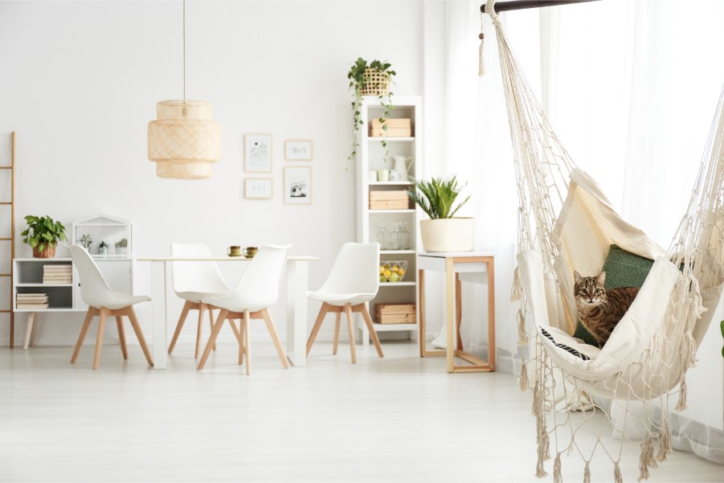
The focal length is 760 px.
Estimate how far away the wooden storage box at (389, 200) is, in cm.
627.3
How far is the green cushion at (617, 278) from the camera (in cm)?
269.5
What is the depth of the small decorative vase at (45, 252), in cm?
606.2
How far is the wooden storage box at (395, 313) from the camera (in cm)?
627.0
